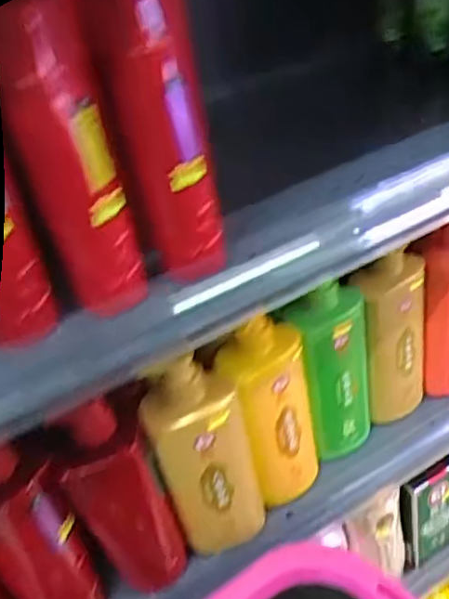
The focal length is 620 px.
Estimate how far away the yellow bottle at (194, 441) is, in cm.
59.5
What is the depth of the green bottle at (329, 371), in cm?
66.7
